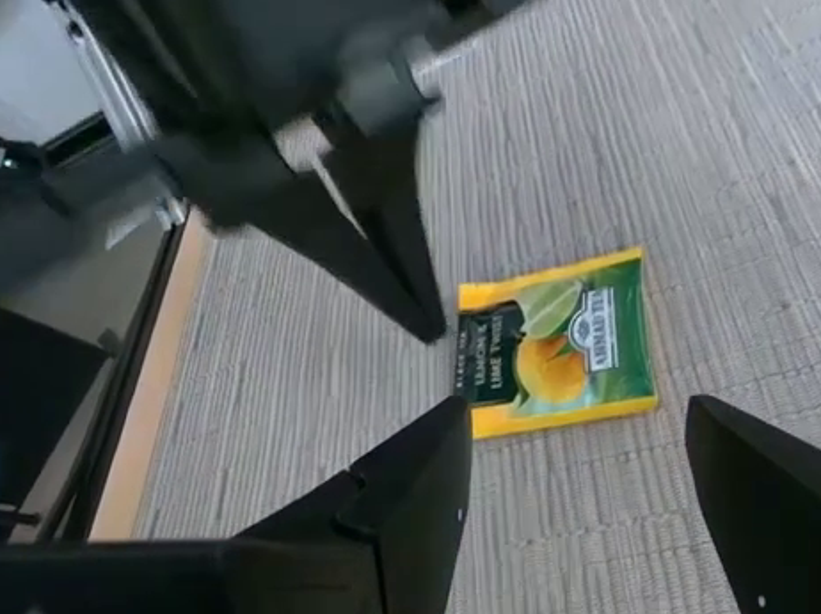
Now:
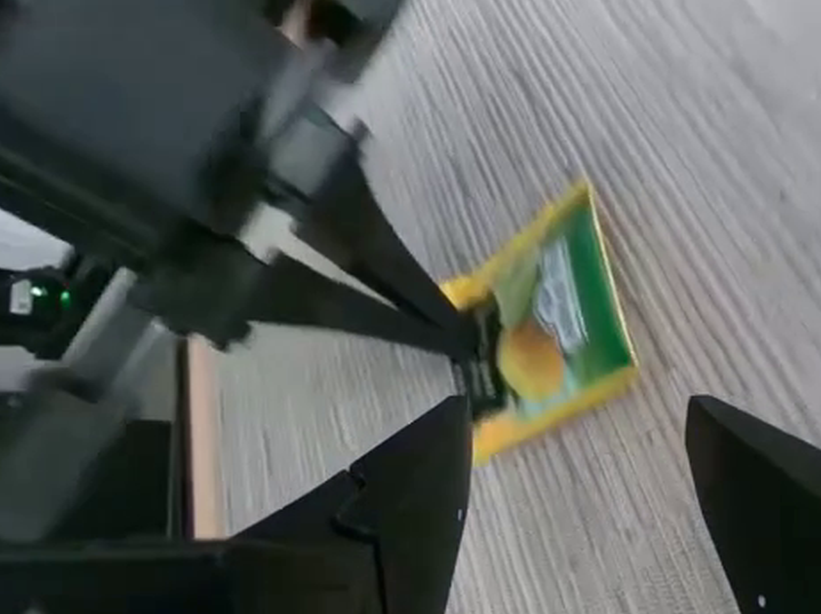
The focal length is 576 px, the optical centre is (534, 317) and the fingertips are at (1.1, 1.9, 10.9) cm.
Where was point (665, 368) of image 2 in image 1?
[680, 403]
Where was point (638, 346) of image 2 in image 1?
[661, 385]
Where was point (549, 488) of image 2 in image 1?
[542, 478]
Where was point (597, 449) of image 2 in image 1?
[602, 452]
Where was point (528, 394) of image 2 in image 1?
[540, 396]
